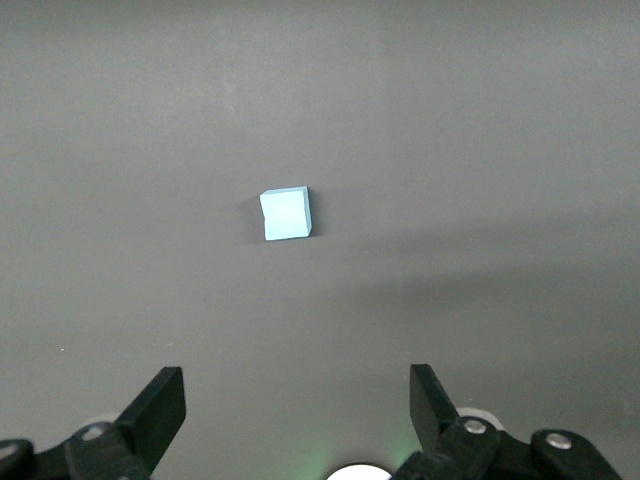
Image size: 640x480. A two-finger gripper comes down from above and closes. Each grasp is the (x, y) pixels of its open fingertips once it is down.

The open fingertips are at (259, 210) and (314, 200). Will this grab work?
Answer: Yes

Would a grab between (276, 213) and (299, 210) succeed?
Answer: No

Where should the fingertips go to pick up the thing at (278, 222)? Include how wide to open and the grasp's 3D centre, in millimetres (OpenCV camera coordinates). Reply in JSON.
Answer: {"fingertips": [[260, 214], [315, 209]], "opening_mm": 78, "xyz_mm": [-50, -45, 547]}

